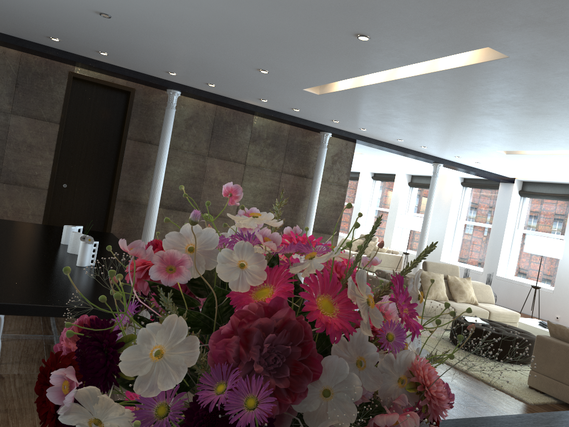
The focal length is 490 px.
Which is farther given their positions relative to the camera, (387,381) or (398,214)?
(398,214)

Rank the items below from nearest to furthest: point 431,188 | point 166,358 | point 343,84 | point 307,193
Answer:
point 166,358 → point 343,84 → point 307,193 → point 431,188

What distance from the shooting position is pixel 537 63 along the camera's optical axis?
4.13 metres

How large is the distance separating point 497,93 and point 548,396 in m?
3.15

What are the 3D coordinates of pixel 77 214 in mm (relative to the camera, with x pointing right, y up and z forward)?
(-3298, -22, 7851)

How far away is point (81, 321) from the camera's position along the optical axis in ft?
2.15

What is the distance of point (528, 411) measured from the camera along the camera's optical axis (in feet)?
14.7

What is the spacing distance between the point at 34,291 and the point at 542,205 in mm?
11326

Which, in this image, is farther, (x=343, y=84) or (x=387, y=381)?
(x=343, y=84)

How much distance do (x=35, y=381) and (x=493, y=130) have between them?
248 inches

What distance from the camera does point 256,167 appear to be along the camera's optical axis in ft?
29.4

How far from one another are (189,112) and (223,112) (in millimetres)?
604

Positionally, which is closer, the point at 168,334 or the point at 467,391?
the point at 168,334

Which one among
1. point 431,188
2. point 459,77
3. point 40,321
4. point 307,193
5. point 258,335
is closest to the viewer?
point 258,335

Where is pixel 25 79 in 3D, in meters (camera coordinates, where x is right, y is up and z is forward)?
(-3.74, 1.93, 7.12)

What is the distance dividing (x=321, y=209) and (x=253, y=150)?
6.08 feet

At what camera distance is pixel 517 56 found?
13.3ft

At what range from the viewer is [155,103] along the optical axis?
800 cm

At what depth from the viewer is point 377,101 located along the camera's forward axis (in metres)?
6.50

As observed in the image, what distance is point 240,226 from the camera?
581 millimetres

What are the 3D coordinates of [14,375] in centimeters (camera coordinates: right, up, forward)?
(-181, -108, 330)

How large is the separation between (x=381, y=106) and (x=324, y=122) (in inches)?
85.2

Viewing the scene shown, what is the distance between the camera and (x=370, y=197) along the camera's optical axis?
55.1 ft
